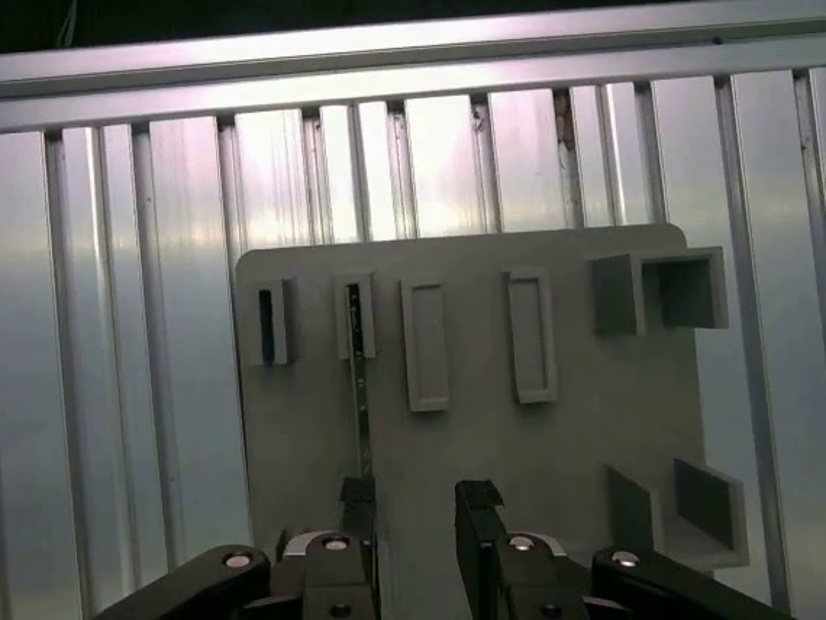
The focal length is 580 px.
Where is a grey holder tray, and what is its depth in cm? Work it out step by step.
Position in the image: (531, 358)
Edges: (246, 441), (699, 410)
Span in pixels = sqrt((699 - 246)**2 + (441 - 410)**2) = 454 px
Physical span ~ 20.5 cm
Distance from the camera = focal length * physical span / span in pixels = 580 * 20.5 / 454 = 26.2 cm
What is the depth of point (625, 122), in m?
0.273
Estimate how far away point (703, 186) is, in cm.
27.3
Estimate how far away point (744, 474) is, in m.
0.266
